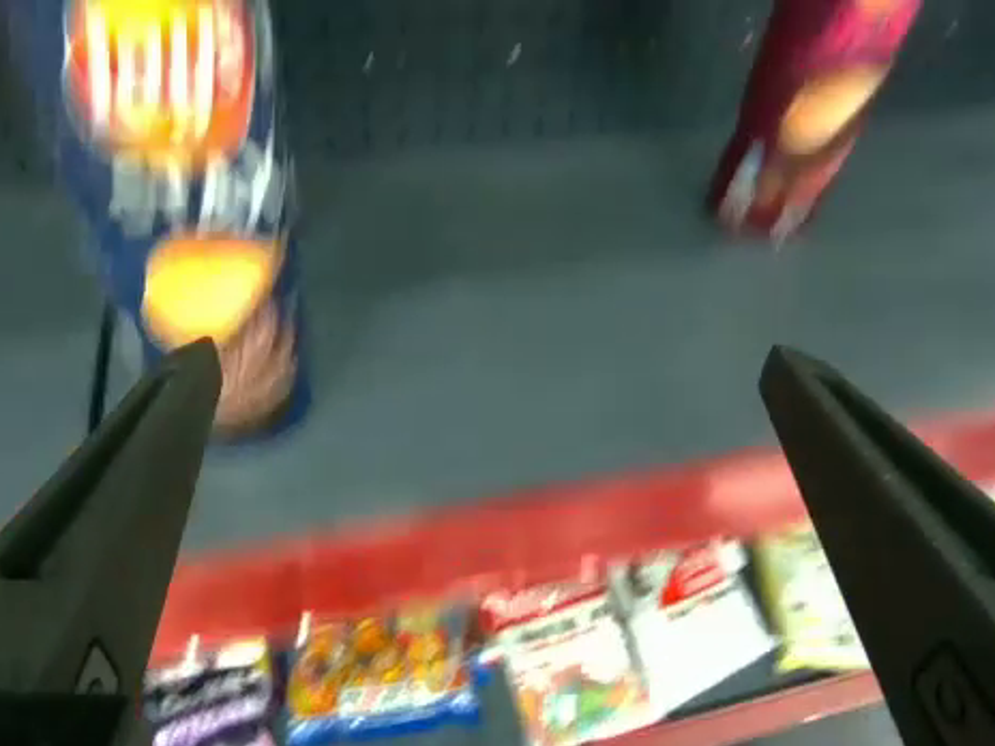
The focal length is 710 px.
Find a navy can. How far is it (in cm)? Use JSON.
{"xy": [151, 71], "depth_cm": 18.3}
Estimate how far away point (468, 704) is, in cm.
60.4
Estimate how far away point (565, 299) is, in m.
0.38
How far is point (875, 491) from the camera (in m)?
0.09
